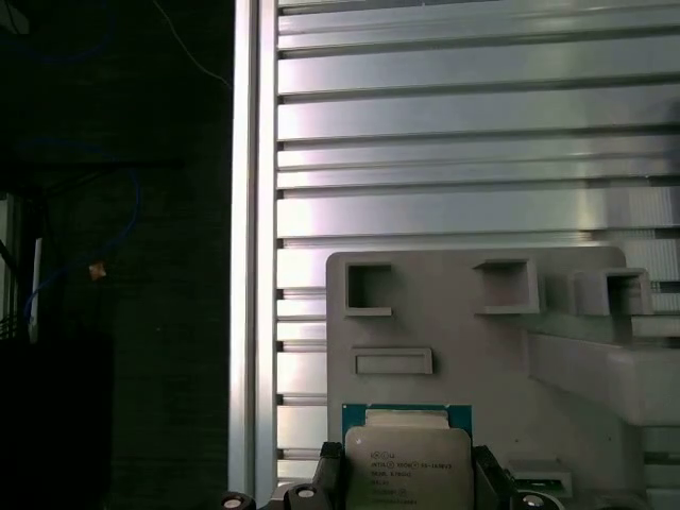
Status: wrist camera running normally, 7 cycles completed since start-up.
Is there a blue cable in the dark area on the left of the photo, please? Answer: Yes, there is a blue cable in the dark area on the left.
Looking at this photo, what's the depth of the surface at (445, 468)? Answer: 5.6 in
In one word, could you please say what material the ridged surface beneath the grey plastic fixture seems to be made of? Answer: Metal
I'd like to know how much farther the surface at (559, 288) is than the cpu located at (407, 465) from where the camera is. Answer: 6.5 in
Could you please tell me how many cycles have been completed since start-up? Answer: 7 cycles have been completed since start-up.
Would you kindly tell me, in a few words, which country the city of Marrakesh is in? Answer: It is in Morocco
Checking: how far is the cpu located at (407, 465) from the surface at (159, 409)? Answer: 50.5 in
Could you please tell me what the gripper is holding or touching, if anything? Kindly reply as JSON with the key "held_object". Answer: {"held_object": "cpu"}
